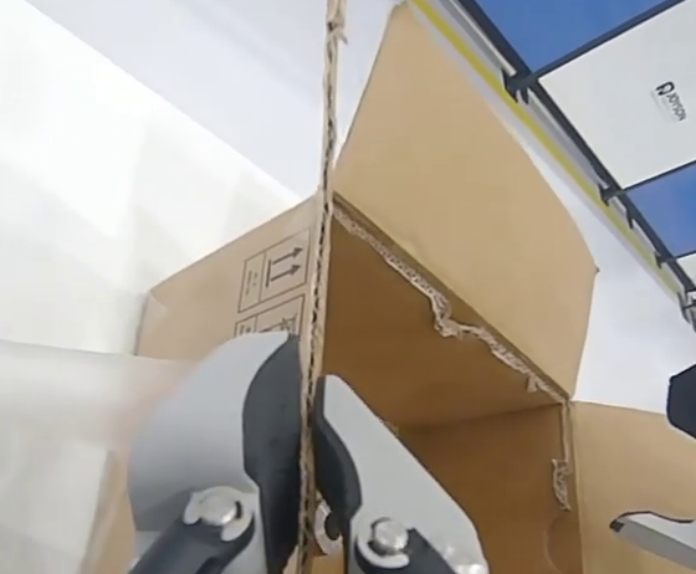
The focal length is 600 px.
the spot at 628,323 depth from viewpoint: 375.0 cm
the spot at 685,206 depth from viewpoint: 420.3 cm
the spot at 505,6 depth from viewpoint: 275.2 cm
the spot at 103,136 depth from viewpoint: 40.4 cm
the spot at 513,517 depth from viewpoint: 38.7 cm
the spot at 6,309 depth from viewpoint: 31.3 cm
